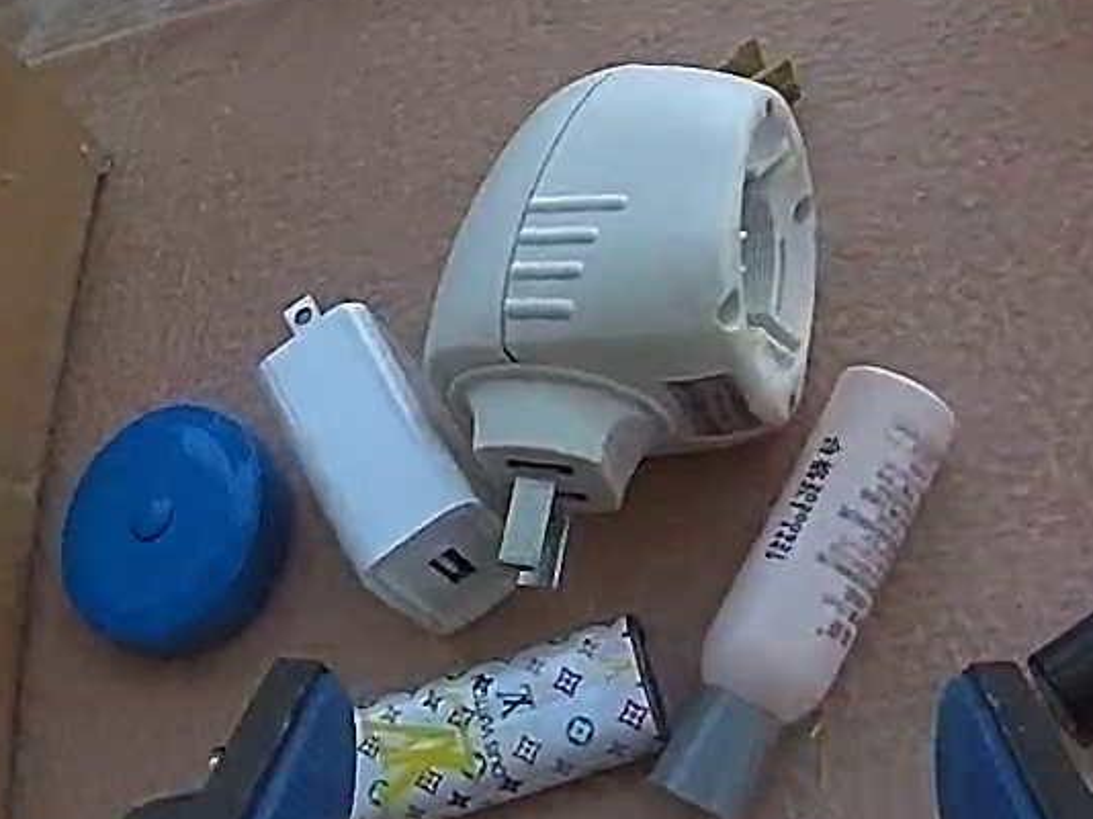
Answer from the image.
Prompt: I'd like to know the width of the white bottle. [centimeters] Just the number.
Response: 1.9

Prompt: So how long's the white bottle? [centimeters] Just the number.
Response: 7.1

Prompt: Work out whether the blue lid @ [175, 549] or the white bottle is the more distant one.
Response: blue lid

Prompt: For the log: distance between the blue lid @ [175, 549] and the white bottle @ [879, 439]? [centimeters] Just the number.
Response: 13.0

